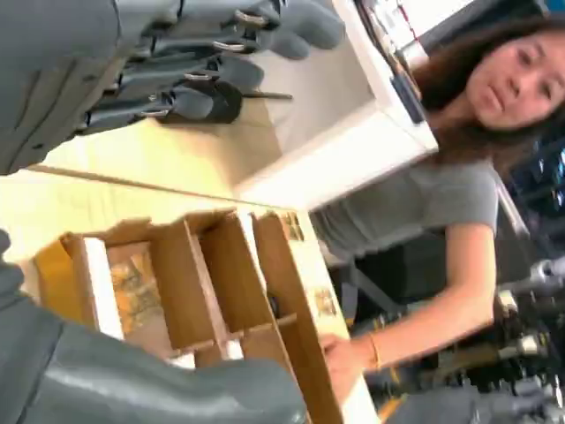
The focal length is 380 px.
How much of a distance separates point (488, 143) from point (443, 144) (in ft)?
0.225

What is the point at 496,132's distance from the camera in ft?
2.074

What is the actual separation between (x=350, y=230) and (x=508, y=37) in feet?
1.313

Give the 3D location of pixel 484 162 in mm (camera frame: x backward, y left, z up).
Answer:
(-634, -332, 82)

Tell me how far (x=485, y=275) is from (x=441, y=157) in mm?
206

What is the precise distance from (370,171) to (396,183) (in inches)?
6.78

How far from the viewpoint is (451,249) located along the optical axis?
0.603 m

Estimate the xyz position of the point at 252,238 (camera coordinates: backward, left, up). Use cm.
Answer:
(-32.4, 2.6, -2.3)

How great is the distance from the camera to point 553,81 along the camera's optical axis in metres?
0.551

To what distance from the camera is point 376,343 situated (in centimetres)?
52.3

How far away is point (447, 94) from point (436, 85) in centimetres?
2.4

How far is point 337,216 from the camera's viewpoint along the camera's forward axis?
740mm

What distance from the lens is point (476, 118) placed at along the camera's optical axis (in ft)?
2.076

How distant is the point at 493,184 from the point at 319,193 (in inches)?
11.88

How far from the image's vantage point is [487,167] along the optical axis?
630 millimetres

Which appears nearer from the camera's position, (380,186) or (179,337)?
(179,337)

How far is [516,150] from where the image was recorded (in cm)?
63.0

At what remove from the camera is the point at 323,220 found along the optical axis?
2.481ft

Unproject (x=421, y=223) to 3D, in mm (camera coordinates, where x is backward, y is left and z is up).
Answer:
(-673, -243, -21)
